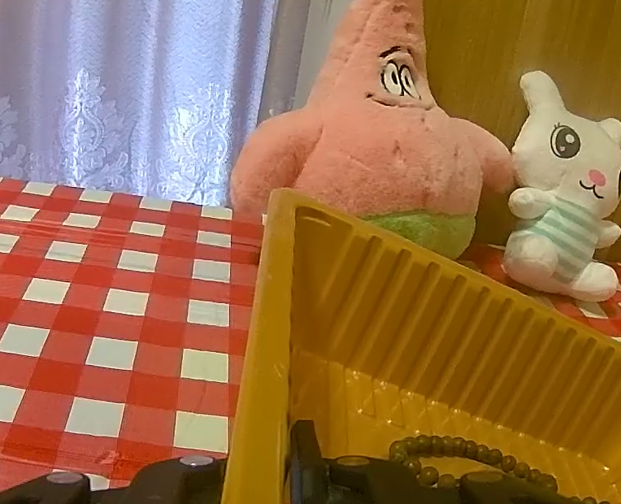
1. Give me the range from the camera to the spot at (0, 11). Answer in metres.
roughly 1.160 m
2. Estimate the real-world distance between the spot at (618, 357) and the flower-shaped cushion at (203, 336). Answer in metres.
I don't see any flower-shaped cushion in this image.
